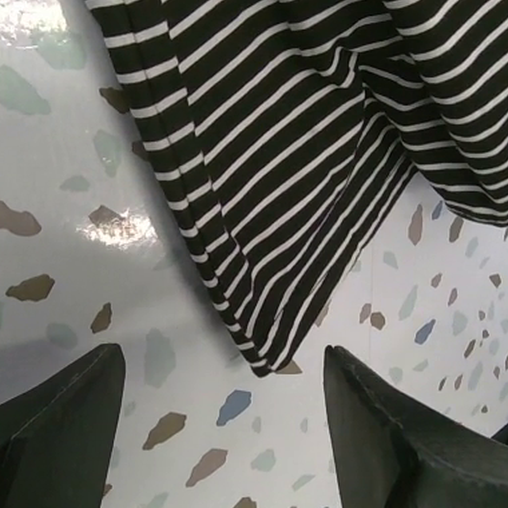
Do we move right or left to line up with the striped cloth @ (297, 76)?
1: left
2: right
2: right
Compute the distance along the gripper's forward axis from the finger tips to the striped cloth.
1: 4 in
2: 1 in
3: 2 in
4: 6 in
1: 4 in
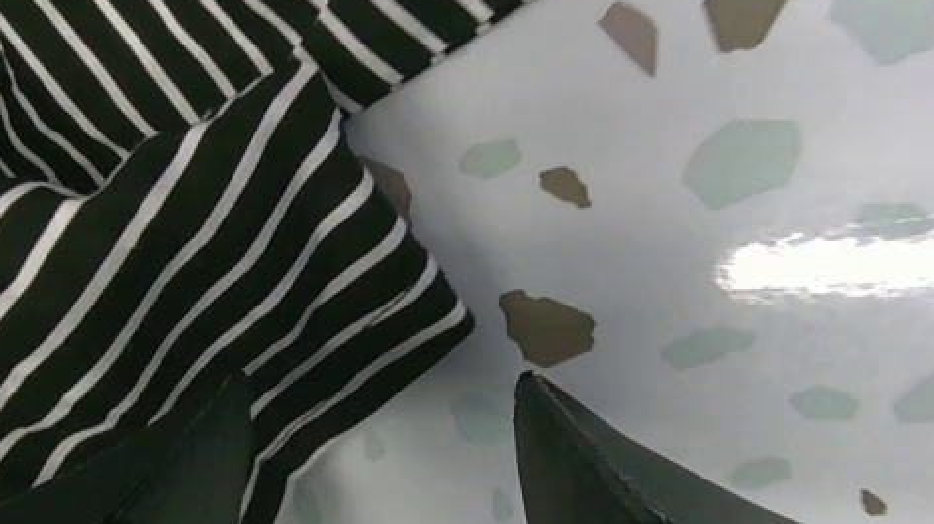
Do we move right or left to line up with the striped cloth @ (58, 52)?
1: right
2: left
2: left
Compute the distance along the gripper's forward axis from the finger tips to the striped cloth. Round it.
2 in
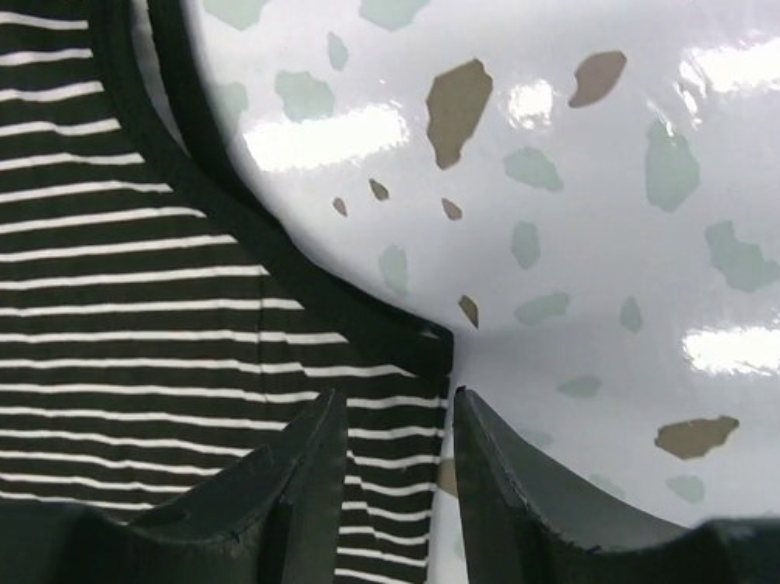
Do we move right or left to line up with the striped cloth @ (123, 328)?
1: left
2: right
1: left
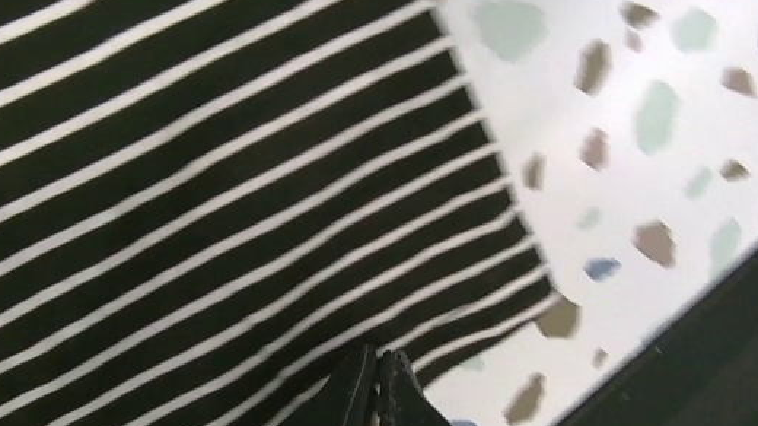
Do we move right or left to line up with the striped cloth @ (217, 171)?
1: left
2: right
1: left
